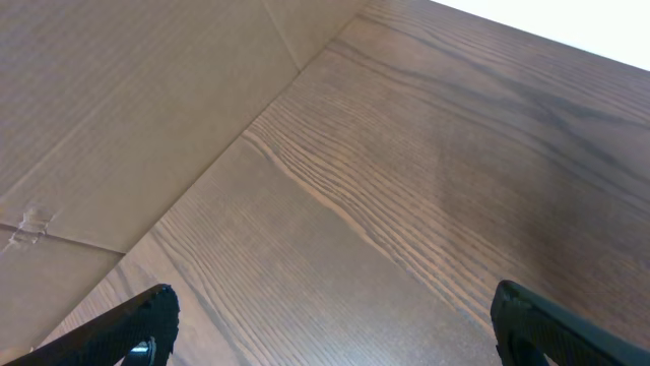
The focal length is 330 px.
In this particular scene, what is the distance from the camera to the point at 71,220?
38.8 cm

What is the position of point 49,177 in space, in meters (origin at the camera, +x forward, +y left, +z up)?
(0.345, 0.294, 0.006)

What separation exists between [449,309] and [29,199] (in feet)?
1.473

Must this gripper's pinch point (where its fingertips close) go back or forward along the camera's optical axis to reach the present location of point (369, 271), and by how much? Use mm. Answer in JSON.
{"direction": "forward", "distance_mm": 269}

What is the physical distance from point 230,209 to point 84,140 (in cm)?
18.1

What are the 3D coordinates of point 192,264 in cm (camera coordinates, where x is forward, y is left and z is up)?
(42.9, 17.6, -10.6)

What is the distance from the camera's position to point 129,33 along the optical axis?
0.325 metres

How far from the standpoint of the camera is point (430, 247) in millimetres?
357

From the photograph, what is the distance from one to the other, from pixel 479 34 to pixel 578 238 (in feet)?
0.970

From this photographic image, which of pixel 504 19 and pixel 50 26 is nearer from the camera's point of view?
pixel 50 26

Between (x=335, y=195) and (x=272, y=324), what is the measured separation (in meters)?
0.166

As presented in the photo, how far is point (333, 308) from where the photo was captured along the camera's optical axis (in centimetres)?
35.8

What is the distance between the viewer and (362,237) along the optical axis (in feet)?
1.255

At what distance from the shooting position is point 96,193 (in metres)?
0.392

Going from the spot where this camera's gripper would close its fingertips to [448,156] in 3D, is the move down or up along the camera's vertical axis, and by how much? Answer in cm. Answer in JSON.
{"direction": "up", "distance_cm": 6.6}

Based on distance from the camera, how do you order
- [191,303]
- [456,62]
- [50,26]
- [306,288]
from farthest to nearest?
[456,62]
[191,303]
[306,288]
[50,26]

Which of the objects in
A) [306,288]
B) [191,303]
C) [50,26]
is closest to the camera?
[50,26]

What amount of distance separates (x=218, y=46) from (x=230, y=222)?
0.728 feet

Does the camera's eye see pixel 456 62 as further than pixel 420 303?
Yes

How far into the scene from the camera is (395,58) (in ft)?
1.569

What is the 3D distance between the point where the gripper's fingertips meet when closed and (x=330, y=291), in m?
0.285

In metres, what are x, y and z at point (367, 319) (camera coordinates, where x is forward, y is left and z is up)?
(0.344, -0.042, -0.143)

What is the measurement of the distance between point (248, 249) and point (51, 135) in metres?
0.237

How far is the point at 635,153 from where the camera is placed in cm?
33.9

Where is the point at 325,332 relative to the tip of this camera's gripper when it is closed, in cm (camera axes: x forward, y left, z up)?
(25.5, 0.1, -12.6)

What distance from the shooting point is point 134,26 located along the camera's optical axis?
325mm

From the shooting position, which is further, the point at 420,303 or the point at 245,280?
the point at 245,280
